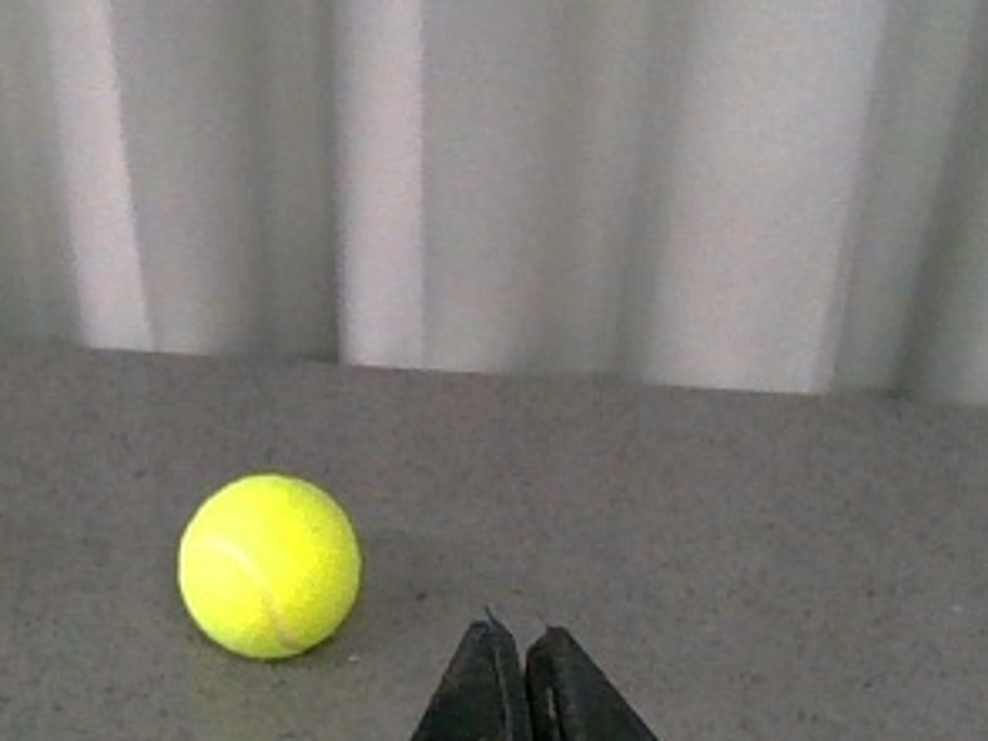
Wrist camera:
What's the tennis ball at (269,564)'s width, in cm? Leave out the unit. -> 6.6
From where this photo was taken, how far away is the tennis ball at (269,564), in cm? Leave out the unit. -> 47.6
